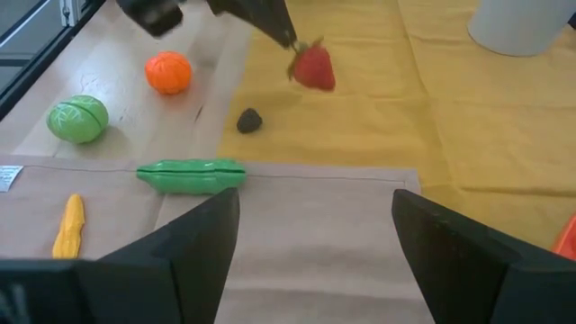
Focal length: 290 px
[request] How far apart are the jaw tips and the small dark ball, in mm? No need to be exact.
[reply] 206mm.
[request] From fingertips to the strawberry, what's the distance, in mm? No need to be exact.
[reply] The fingertips are 141mm from the strawberry.
